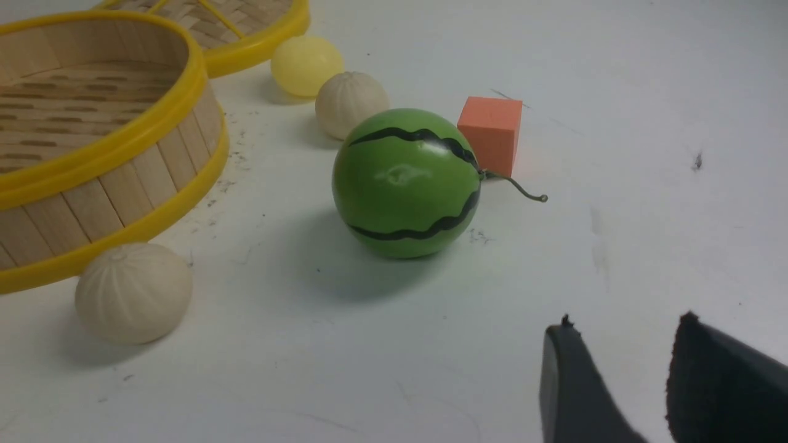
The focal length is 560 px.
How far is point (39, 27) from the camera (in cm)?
40.5
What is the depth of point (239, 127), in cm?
40.2
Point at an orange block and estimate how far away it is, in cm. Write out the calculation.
Position in the image: (488, 125)
Endpoints: (483, 168), (492, 98)
Apparent span = √((492 − 483)² + (168 − 98)²) = 71 px
Physical span ≈ 4.2 cm
Distance = focal length × physical span / apparent span = 560 × 4.2 / 71 = 33.1 cm
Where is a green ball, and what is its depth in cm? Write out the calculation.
Position in the image: (406, 182)
Endpoints: (361, 122), (451, 242)
Apparent span = √((451 − 361)² + (242 − 122)²) = 150 px
Physical span ≈ 7.2 cm
Distance = focal length × physical span / apparent span = 560 × 7.2 / 150 = 26.9 cm
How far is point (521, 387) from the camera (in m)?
0.238
